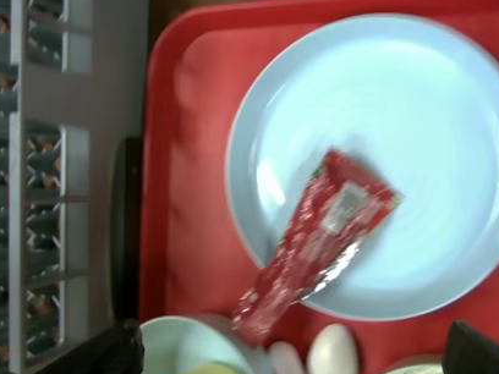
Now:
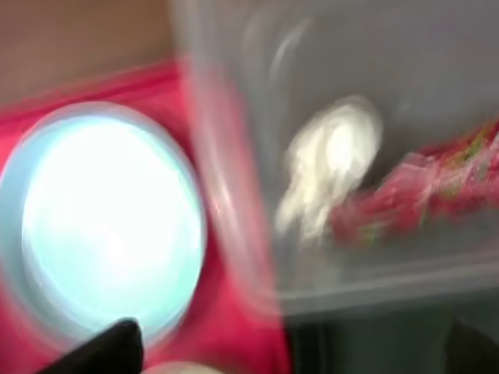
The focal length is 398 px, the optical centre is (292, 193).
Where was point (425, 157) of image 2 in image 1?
out of view
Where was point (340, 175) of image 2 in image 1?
out of view
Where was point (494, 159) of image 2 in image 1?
out of view
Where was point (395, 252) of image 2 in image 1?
out of view
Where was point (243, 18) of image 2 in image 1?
out of view
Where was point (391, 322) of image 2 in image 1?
out of view
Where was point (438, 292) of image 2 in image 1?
out of view
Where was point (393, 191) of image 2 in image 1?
out of view
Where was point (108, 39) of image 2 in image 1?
out of view
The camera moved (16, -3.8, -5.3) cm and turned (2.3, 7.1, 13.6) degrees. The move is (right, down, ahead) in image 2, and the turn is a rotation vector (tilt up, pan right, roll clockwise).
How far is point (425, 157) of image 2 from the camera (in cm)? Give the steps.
Same point in image 1: out of view, so can't triangulate
Depth: about 25.5 cm
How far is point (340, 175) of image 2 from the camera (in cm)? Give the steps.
Same point in image 1: out of view, so can't triangulate
Depth: about 24.4 cm
